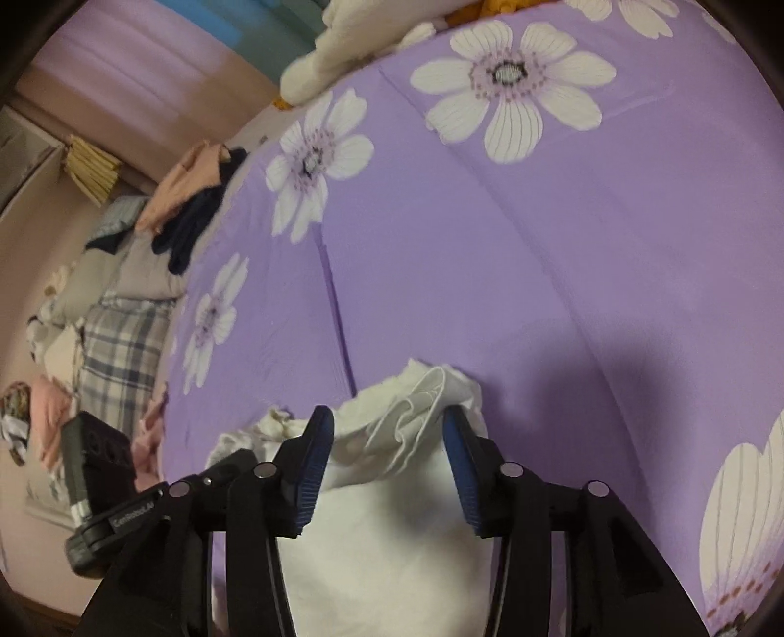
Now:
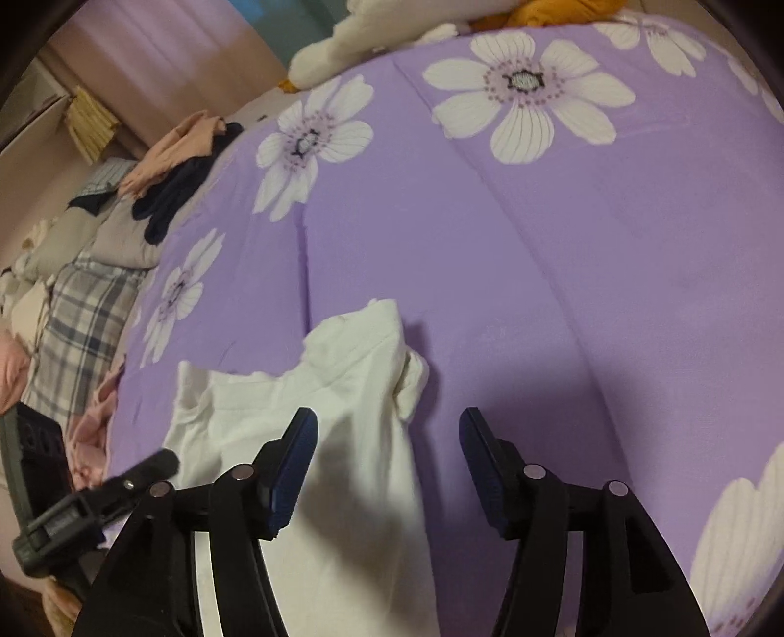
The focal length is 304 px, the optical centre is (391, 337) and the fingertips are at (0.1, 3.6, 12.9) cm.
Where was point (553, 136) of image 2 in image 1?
[542, 128]
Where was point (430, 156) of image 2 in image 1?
[429, 163]
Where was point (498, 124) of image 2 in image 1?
[489, 123]
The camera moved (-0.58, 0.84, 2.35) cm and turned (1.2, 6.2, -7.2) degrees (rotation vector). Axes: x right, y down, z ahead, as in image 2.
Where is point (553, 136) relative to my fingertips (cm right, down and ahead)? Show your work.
Same point in image 1: (542, 128)
Lens distortion: too large to triangulate
Depth by eye ≈ 18.6 cm
Right of the camera ≈ 13.6 cm
Down from the camera ≈ -16.8 cm
From the fingertips = (right, down, depth) − fingertips = (13.6, -16.8, 18.6) − (0.1, 3.6, 12.9) = (13.5, -20.4, 5.7) cm
Is that point where the fingertips would close? no
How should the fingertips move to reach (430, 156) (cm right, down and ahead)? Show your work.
Same point in image 1: (429, 163)
Lens distortion: too large to triangulate
Depth by eye ≈ 24.0 cm
Right of the camera ≈ 3.6 cm
Down from the camera ≈ -16.5 cm
From the fingertips = (right, down, depth) − fingertips = (3.6, -16.5, 24.0) − (0.1, 3.6, 12.9) = (3.5, -20.1, 11.1) cm
Is that point where the fingertips would close? no
